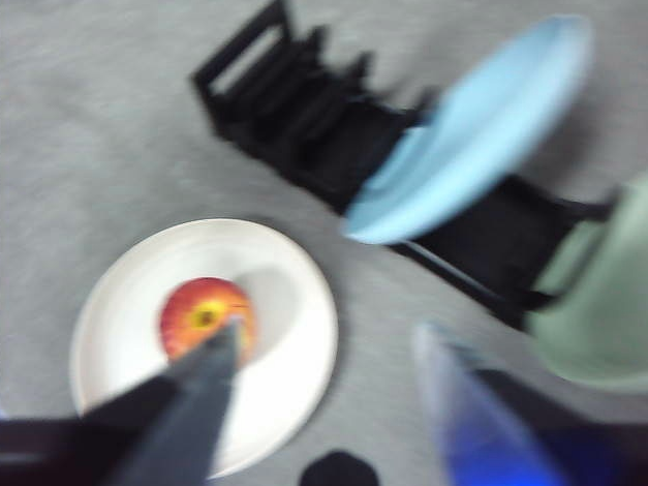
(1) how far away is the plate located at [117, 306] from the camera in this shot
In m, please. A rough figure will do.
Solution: 0.39 metres
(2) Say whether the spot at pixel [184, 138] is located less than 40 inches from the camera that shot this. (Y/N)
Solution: Y
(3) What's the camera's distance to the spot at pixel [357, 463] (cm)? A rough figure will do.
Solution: 35 centimetres
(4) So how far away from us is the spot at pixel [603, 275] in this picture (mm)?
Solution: 348 millimetres
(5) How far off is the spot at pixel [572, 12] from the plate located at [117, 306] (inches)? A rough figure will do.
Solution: 21 inches
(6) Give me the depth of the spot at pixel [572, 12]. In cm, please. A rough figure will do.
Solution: 49 centimetres
